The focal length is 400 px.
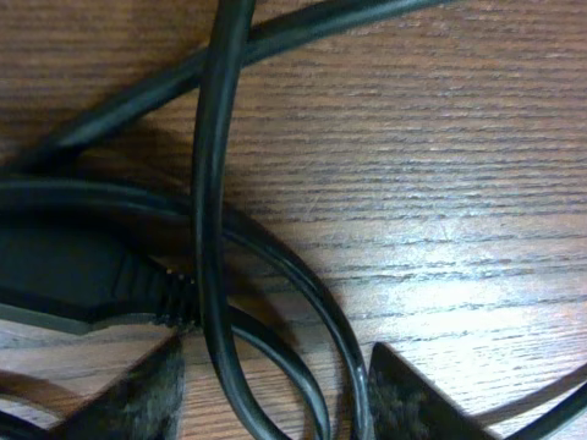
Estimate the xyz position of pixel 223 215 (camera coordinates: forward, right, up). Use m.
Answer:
(0.088, -0.016, 0.001)

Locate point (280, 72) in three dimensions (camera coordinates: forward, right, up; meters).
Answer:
(0.086, -0.003, 0.032)

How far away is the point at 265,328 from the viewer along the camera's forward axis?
0.328ft

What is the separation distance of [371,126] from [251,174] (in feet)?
0.099

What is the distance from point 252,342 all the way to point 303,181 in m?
0.041

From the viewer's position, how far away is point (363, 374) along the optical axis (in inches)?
4.32

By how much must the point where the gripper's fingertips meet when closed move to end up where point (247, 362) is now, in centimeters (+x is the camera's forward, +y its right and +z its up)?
(1.3, -0.9, -0.5)

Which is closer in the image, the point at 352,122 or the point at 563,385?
the point at 352,122

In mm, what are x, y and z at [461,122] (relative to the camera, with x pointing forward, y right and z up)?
(98, 41, 24)

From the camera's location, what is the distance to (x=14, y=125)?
0.258ft

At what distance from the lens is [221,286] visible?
3.38 inches

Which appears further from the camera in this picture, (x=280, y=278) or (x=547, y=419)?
(x=547, y=419)

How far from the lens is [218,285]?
0.085 metres

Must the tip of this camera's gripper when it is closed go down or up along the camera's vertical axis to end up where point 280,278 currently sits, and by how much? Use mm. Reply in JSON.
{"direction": "up", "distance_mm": 19}

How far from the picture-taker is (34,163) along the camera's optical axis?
0.078m

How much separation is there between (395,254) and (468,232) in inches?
0.84

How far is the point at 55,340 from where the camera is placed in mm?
95

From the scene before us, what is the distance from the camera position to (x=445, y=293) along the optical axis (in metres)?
0.113

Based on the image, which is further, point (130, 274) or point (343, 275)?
point (343, 275)

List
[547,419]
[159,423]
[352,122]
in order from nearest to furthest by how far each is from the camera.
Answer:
[159,423]
[352,122]
[547,419]

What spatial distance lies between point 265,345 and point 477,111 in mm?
78

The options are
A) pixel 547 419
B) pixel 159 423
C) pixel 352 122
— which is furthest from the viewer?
pixel 547 419

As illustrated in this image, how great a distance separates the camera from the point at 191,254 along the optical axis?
0.092 m

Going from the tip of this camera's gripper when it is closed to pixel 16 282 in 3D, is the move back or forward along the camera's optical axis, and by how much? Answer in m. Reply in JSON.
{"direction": "back", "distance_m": 0.023}

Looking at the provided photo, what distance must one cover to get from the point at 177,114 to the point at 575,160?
0.104m

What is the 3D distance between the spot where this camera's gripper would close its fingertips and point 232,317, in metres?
0.015

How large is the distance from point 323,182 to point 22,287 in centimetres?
6.6
